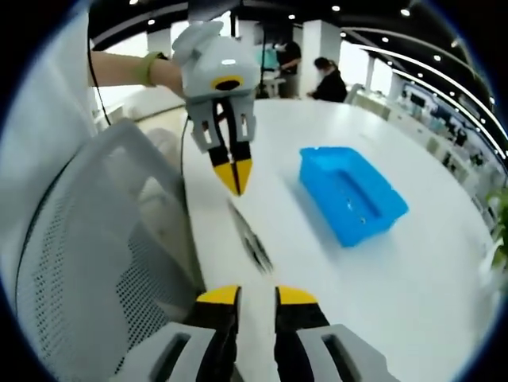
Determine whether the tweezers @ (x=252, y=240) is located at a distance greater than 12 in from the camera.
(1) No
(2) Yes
1
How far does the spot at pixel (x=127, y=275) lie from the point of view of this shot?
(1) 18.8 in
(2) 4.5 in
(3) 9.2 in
2
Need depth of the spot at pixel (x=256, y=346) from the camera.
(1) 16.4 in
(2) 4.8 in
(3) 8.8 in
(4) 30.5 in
2
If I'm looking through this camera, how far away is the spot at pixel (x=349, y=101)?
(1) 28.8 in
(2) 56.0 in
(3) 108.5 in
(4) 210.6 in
2
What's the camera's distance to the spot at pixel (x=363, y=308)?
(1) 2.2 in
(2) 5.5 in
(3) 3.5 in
2
